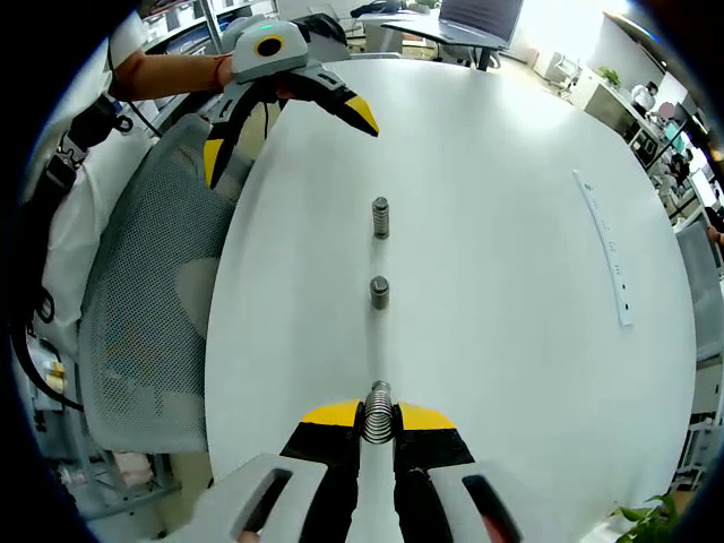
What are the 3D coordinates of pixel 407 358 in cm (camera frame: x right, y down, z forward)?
(3.2, 6.6, 21.9)

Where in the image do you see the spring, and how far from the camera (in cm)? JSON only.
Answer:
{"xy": [376, 411], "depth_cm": 10.3}

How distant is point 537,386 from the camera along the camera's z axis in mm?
202

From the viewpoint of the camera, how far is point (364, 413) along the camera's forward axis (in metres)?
0.102

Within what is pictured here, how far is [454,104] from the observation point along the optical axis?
34.6cm

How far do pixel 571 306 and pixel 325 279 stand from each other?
0.990 feet

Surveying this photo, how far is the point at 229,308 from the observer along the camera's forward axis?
0.238 meters

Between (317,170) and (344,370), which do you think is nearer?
(344,370)

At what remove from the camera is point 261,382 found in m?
0.214

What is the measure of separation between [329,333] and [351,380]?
0.166 feet

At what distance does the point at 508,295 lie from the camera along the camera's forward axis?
23.3cm

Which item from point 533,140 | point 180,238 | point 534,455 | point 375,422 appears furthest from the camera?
point 533,140

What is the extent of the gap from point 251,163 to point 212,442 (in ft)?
1.340

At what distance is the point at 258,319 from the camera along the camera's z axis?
0.768 feet

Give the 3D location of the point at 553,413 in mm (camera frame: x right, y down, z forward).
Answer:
(207, 144, 190)

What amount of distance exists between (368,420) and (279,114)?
0.506 meters

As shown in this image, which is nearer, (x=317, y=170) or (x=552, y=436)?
(x=552, y=436)

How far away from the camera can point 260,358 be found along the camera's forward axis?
0.222m
